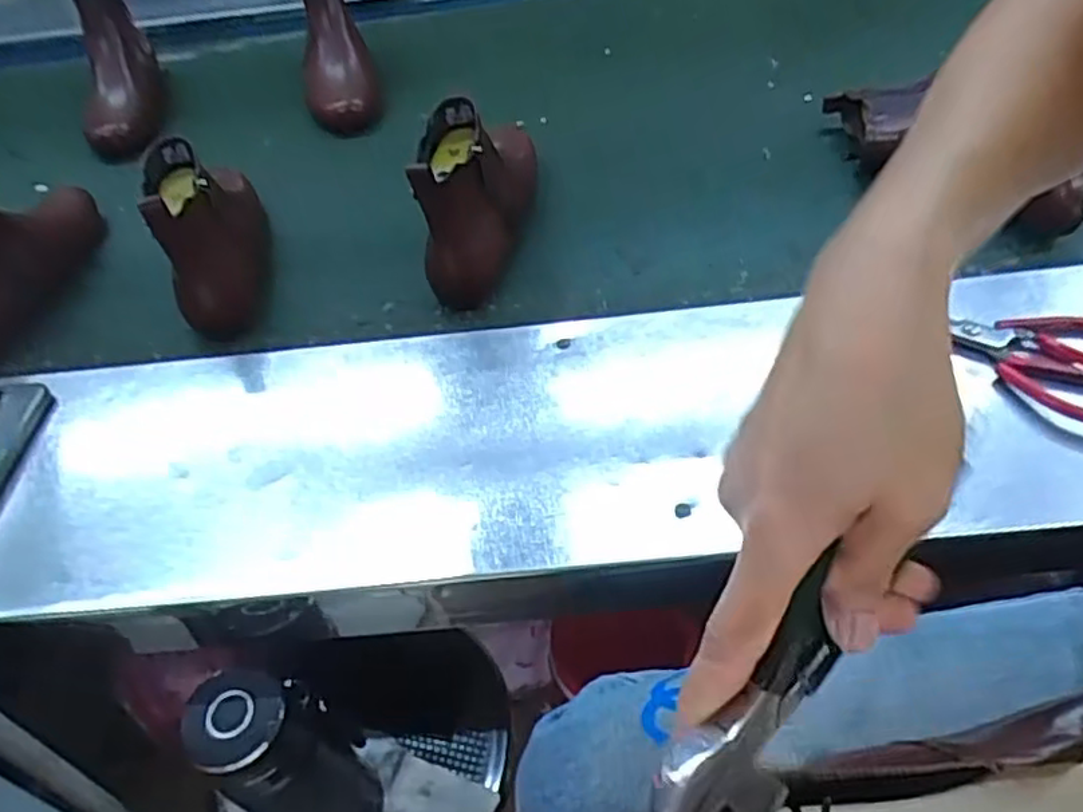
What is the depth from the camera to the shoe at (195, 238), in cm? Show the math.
Opposite edges: (165, 137), (243, 331)
Actual size parallel to the image plane ≈ 19.3 cm
Size in the image = √((243 − 165)² + (331 − 137)²) = 209 px
Focal length ≈ 800 px
Distance = focal length × actual size ÷ size in the image = 800 × 19.3 ÷ 209 = 73.9 cm
